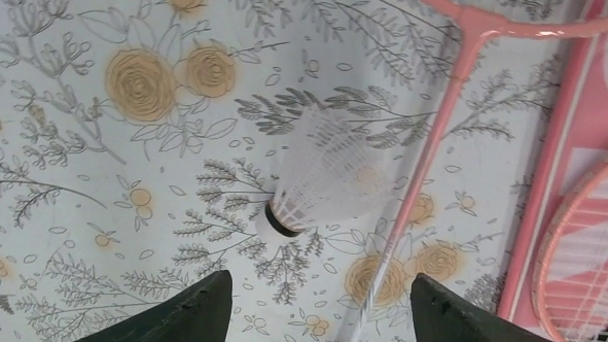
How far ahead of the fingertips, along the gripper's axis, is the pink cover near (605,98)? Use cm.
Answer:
10.1
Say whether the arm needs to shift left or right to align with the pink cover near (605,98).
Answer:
right
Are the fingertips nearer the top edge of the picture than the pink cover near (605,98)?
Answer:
no
